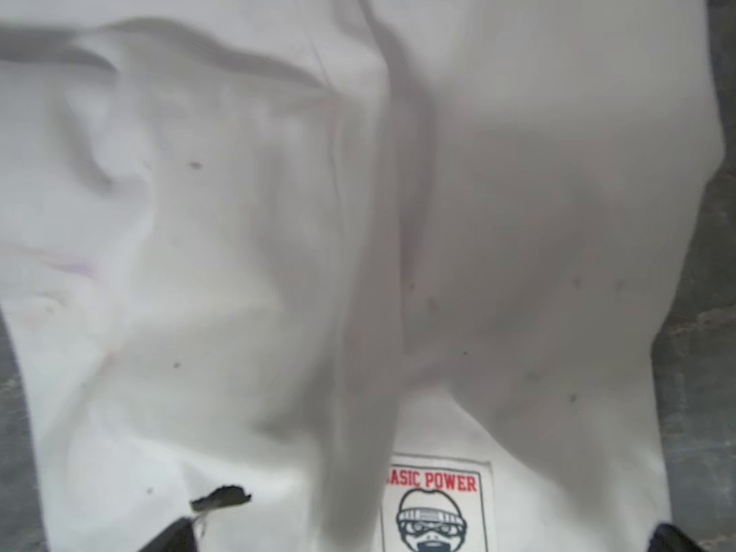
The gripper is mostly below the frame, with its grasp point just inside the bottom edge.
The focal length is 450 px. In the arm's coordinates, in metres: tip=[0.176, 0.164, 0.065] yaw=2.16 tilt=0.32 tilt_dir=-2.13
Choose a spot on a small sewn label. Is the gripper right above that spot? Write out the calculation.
Small sewn label: pixel (436, 498)
Going straight down, the gripper lands at: (446, 418)
Offset right in the image ≈ -0.003 m
Offset up in the image ≈ -0.027 m
Image right, in the arm's axes = (cos(yaw), sin(yaw)) = (cos(2.16), sin(2.16)) = (-0.556, 0.831)
Image up, in the arm's axes = (-sin(yaw), cos(yaw)) = (-0.831, -0.556)
Move = offset right · image right + offset up · image up = -0.003 · (-0.556, 0.831) + (-0.027) · (-0.831, -0.556) = (0.024, 0.013) m
Goal = tip + move = (0.176, 0.164) + (0.024, 0.013) = (0.200, 0.177) m
Length of the move = √(0.024² + 0.013²) = 0.027 m
Lined up (within 0.02 m)? 0.027 ≥ 0.02, so no
